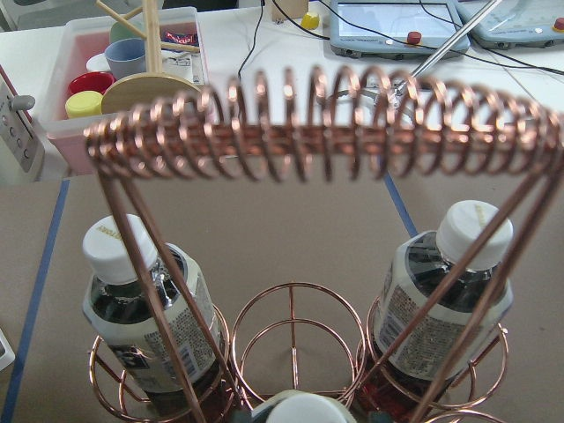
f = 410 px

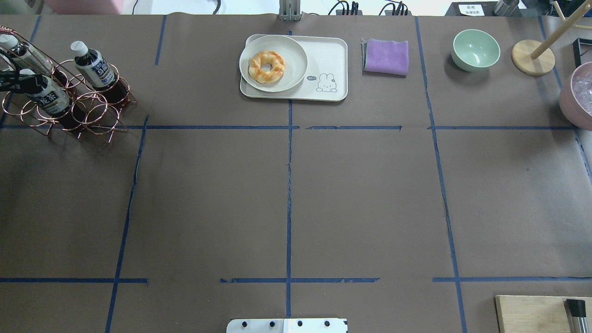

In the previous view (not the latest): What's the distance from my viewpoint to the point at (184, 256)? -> About 230 mm from the camera.
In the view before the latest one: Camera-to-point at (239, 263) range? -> The camera is 435 mm from the point at (239, 263).
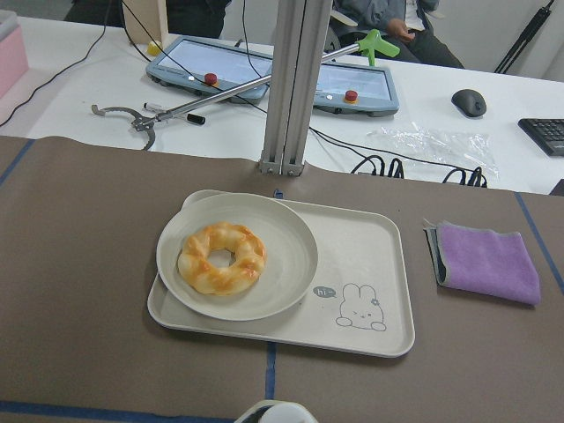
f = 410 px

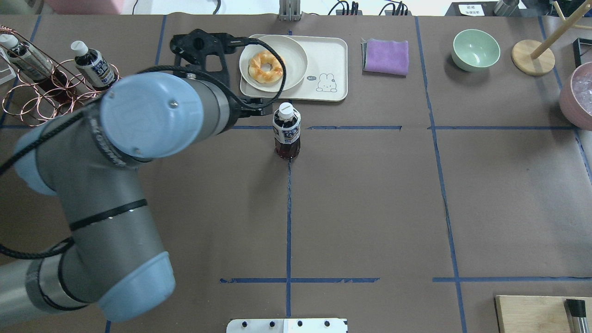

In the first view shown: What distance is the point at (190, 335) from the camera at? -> 224 mm from the camera.
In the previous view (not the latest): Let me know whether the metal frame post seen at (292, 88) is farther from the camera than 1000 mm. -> no
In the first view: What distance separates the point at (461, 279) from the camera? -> About 201 mm.
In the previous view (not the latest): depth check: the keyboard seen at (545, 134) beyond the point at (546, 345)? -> yes
